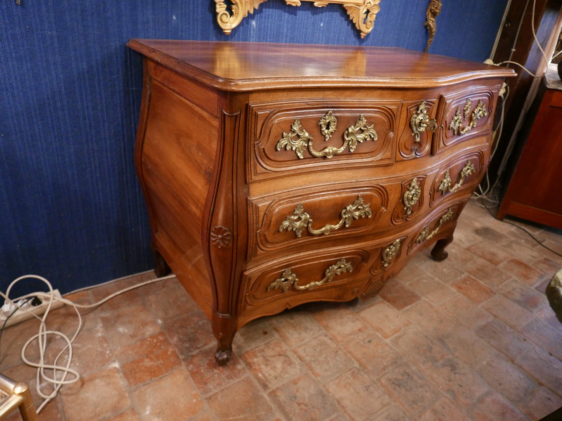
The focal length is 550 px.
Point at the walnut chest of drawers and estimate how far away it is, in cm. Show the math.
Pixel: (302, 166)
Edges: (145, 197), (491, 129)
Span in the image = sqrt((491 - 145)^2 + (197 - 129)^2) = 353 px
True span ≈ 115.7 cm
Depth = focal length * true span / span in the image = 550 * 115.7 / 353 = 180.3 cm
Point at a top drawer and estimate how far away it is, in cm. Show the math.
Pixel: (320, 135)
Edges: (249, 142), (395, 126)
Span in the image = sqrt((395 - 249)^2 + (142 - 126)^2) = 147 px
True span ≈ 44.5 cm
Depth = focal length * true span / span in the image = 550 * 44.5 / 147 = 166.5 cm
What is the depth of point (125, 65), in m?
1.943
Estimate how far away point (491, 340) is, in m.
2.259
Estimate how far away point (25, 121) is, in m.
1.847
